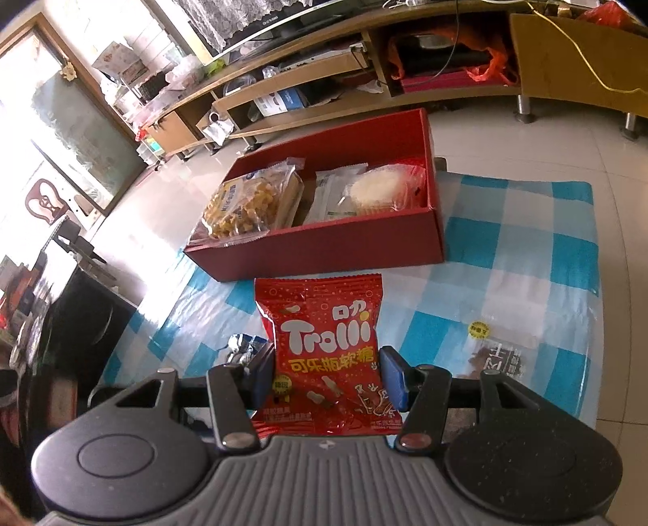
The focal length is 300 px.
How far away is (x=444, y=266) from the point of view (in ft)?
0.85

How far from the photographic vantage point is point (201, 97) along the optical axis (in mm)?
1293

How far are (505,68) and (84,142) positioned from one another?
308.8 cm

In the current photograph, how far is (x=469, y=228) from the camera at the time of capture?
269 millimetres

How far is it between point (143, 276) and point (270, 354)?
4.210ft

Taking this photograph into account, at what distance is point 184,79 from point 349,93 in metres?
0.88

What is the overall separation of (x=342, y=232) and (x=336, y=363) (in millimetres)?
146

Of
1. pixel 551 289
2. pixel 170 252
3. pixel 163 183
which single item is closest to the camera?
pixel 551 289

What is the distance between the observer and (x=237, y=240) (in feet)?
0.96

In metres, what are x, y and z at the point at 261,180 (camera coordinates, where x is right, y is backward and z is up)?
(-0.071, -0.311, 0.110)

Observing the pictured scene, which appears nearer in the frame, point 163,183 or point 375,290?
point 375,290

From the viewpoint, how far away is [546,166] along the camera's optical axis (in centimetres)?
56.1

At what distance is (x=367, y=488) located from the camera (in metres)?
0.04

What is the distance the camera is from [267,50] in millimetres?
857

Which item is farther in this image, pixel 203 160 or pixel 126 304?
pixel 203 160

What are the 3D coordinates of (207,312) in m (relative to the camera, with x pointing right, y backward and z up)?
(-0.150, -0.359, -0.039)

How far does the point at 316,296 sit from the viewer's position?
145 millimetres

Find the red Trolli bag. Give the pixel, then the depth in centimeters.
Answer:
(324,347), 13.2 centimeters
